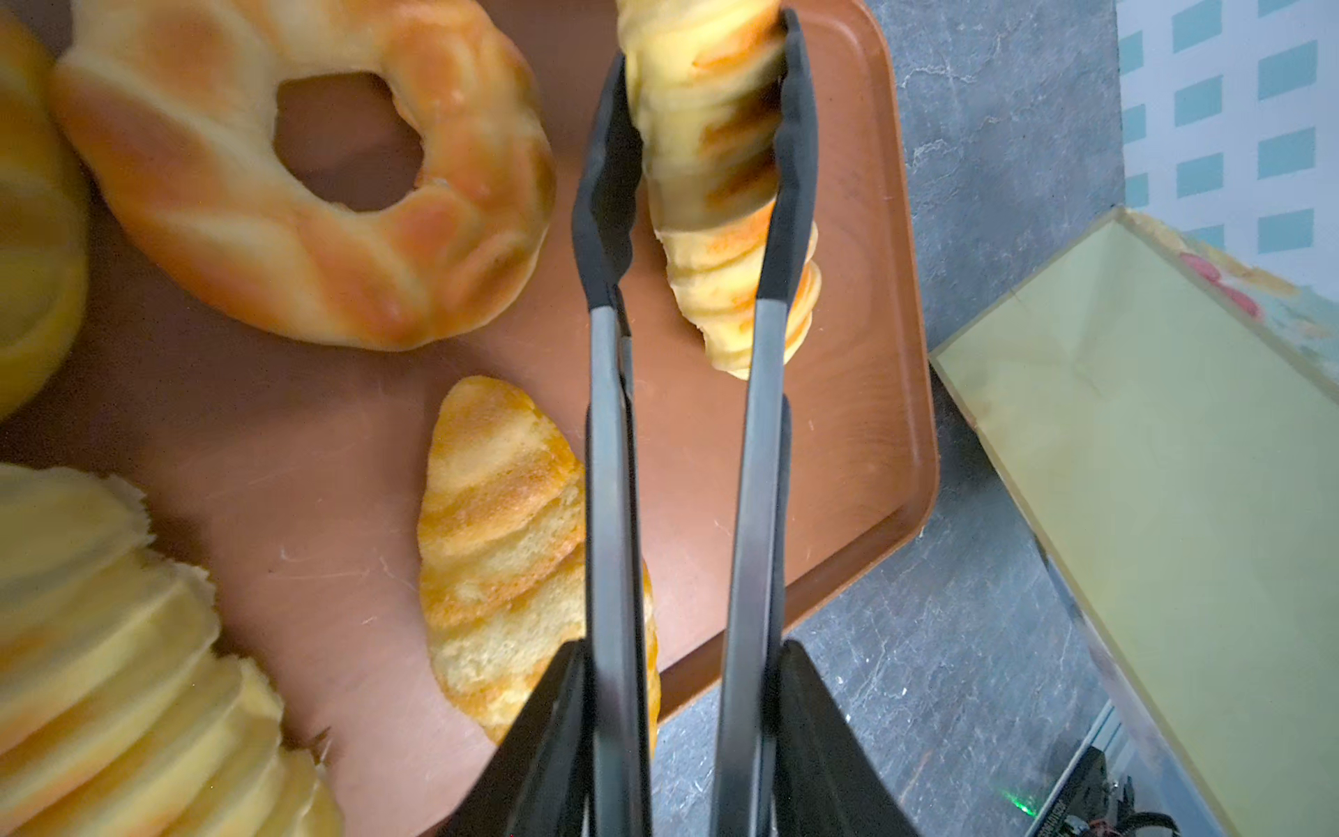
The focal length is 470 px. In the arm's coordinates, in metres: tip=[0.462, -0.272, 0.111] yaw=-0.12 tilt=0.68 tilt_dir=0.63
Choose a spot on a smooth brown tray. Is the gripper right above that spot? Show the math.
Smooth brown tray: pixel (267, 434)
Going straight down, the gripper lands at: (675, 675)
Error right in the image ≈ -0.079 m
Error up in the image ≈ 0.043 m
Image right, in the arm's axes = (cos(yaw), sin(yaw)) = (cos(-0.12), sin(-0.12)) = (0.993, -0.120)
Image up, in the arm's axes = (-sin(yaw), cos(yaw)) = (0.120, 0.993)
Move = error right × image right + error up × image up = -0.079 × (0.993, -0.120) + 0.043 × (0.120, 0.993) = (-0.073, 0.052) m
Goal = tip + move = (0.462, -0.272) + (-0.073, 0.052) = (0.389, -0.220) m
Length of the move = √((-0.073)² + 0.052²) = 0.090 m
Lined up (within 0.02 m)? 0.090 ≥ 0.02, so no
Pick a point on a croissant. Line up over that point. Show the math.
Croissant: pixel (704, 50)
Going straight down, the gripper lands at: (675, 675)
Error right in the image ≈ 0.023 m
Error up in the image ≈ 0.137 m
Image right, in the arm's axes = (cos(yaw), sin(yaw)) = (cos(-0.12), sin(-0.12)) = (0.993, -0.120)
Image up, in the arm's axes = (-sin(yaw), cos(yaw)) = (0.120, 0.993)
Move = error right × image right + error up × image up = 0.023 × (0.993, -0.120) + 0.137 × (0.120, 0.993) = (0.039, 0.133) m
Goal = tip + move = (0.462, -0.272) + (0.039, 0.133) = (0.501, -0.139) m
Length of the move = √(0.039² + 0.133²) = 0.139 m
Lined up to begin with (within 0.02 m)? 0.139 ≥ 0.02, so no
